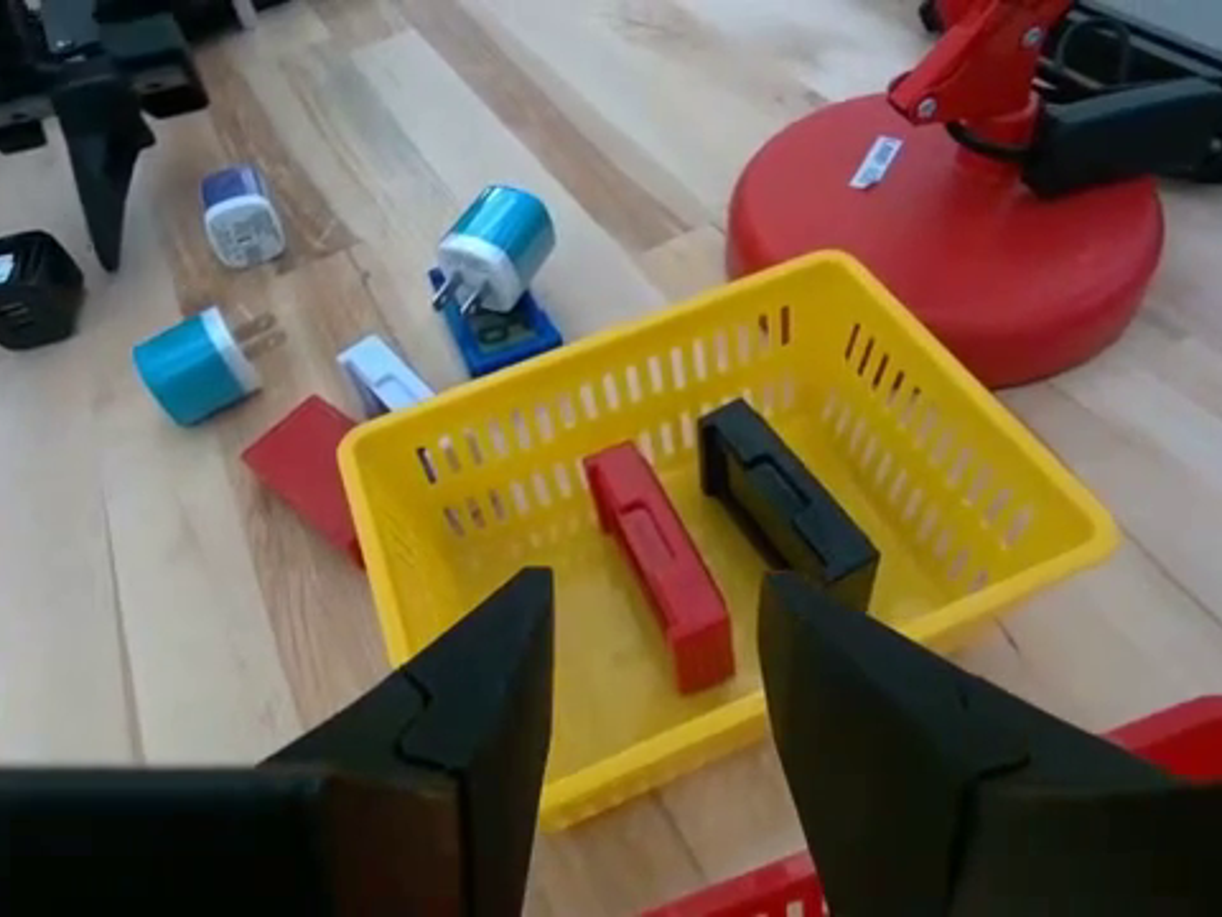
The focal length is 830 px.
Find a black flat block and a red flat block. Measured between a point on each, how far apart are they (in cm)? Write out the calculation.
Black flat block: pixel (787, 510), depth ~ 21.4 cm
Red flat block: pixel (655, 561), depth ~ 20.9 cm
Offset in the image plane ~ 3.7 cm
Depth offset = 21.4 - 20.9 = 0.5 cm
Total distance = sqrt(offset in the image plane**2 + depth offset**2) = sqrt(3.7**2 + 0.5**2) = 3.7 cm
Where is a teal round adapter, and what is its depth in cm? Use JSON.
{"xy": [497, 248], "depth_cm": 28.8}
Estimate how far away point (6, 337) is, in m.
0.349
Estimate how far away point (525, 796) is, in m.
0.084
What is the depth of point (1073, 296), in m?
0.258
